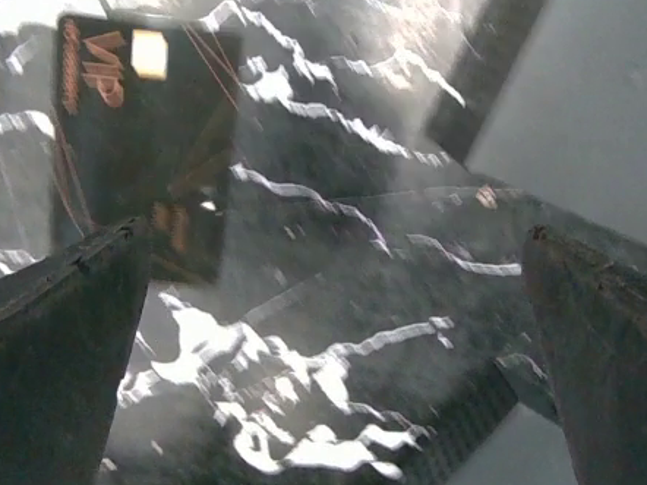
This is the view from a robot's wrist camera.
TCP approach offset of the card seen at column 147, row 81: 5.6 centimetres
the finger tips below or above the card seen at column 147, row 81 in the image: below
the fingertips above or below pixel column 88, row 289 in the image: above
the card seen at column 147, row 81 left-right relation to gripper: left
